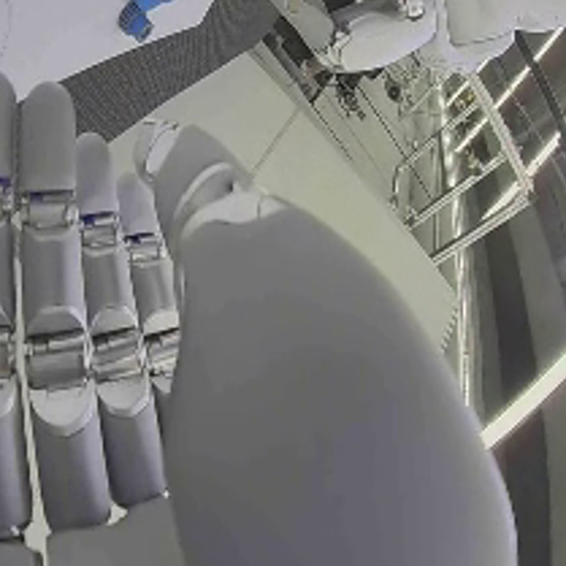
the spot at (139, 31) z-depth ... 8.8 inches
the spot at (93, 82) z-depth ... 10.2 inches
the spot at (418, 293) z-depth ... 51.4 inches
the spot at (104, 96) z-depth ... 11.7 inches
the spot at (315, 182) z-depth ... 44.3 inches
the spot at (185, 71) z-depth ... 18.2 inches
